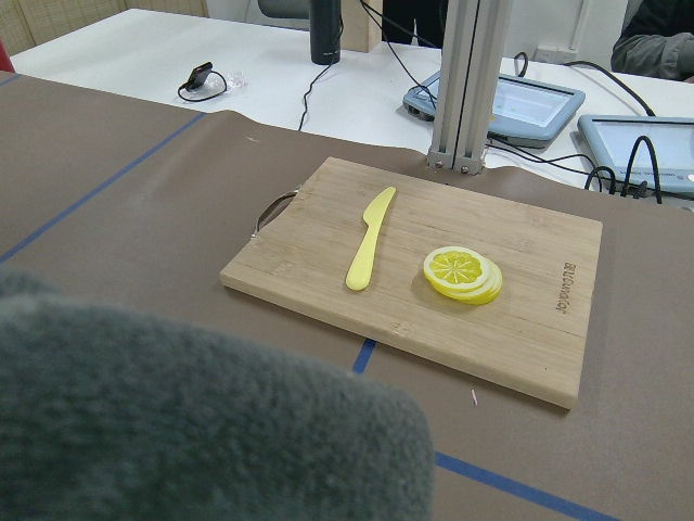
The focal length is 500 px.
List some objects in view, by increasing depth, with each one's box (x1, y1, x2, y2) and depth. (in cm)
- gray fuzzy object: [0, 270, 434, 521]; 10.4 cm
- wooden cutting board: [220, 158, 602, 408]; 41.6 cm
- yellow lemon slice: [423, 246, 491, 292]; 45.4 cm
- yellow knife: [346, 187, 396, 291]; 46.4 cm
- aluminum profile post: [428, 0, 511, 174]; 52.2 cm
- black cylindrical speaker: [309, 0, 340, 65]; 109.5 cm

